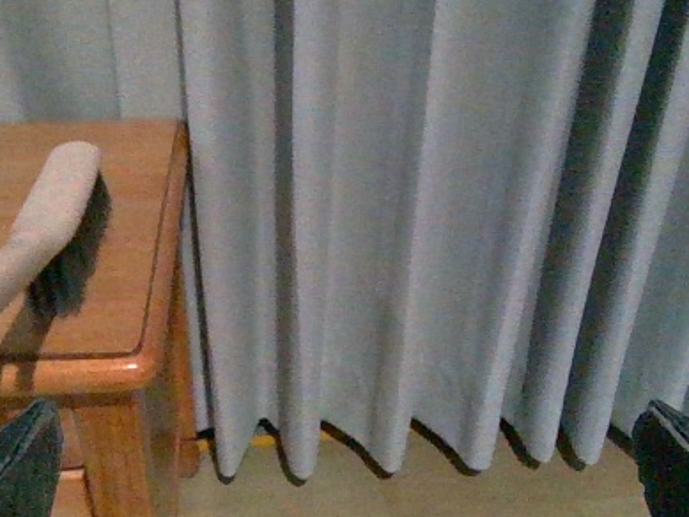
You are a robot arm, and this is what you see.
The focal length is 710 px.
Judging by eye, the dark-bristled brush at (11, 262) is 348 mm from the camera.
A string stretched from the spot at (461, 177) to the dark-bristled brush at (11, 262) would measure 570 mm.
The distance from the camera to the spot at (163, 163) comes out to 601 mm.
